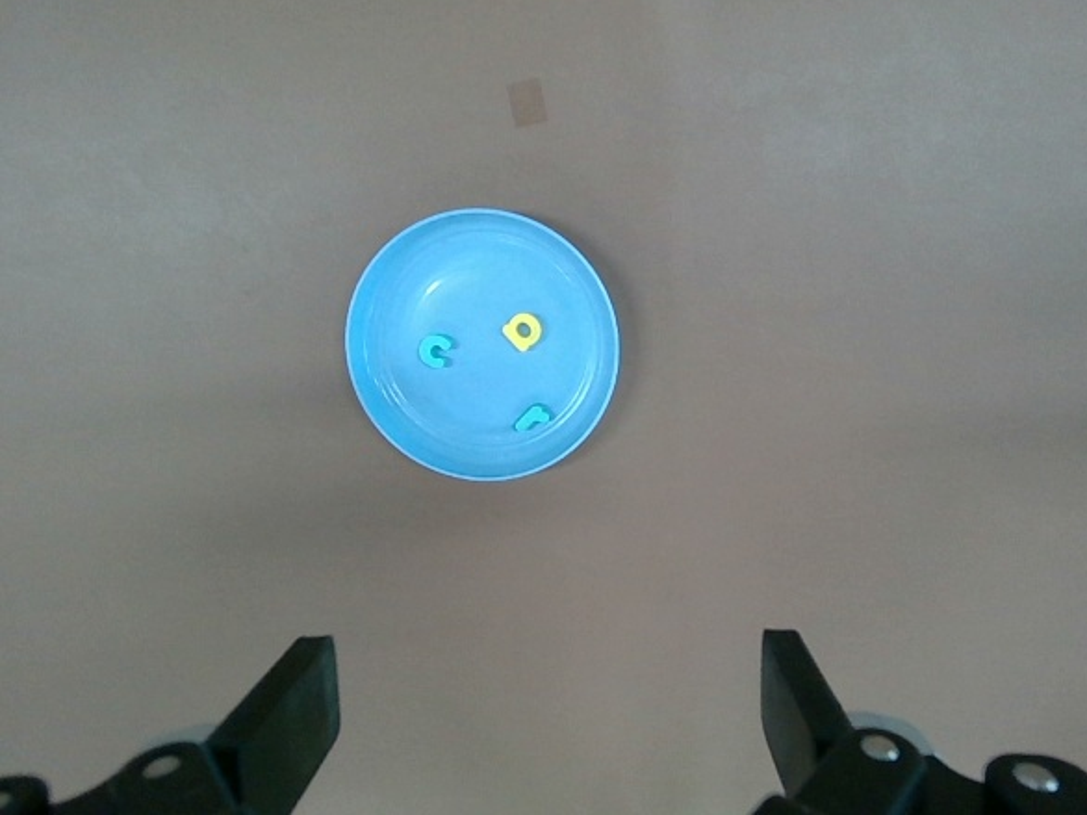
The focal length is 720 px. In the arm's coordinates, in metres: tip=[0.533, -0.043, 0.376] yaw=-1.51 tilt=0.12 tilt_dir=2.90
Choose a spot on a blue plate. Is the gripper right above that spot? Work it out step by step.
Blue plate: at (479, 322)
Where the gripper would land: (603, 358)
Gap right in the picture: about -0.091 m
Gap up in the picture: about 0.028 m
Picture right, in the arm's axes = (cos(yaw), sin(yaw)) = (cos(-1.51), sin(-1.51)) = (0.061, -0.998)
Picture up, in the arm's axes = (-sin(yaw), cos(yaw)) = (0.998, 0.061)
Move = gap right * picture right + gap up * picture up = -0.091 * (0.061, -0.998) + 0.028 * (0.998, 0.061) = (0.022, 0.093) m
New position = tip + move = (0.533, -0.043) + (0.022, 0.093) = (0.555, 0.050) m
Distance to move = sqrt(0.022^2 + 0.093^2) = 0.096 m
Lined up (within 0.02 m)? 0.096 >= 0.02, so no
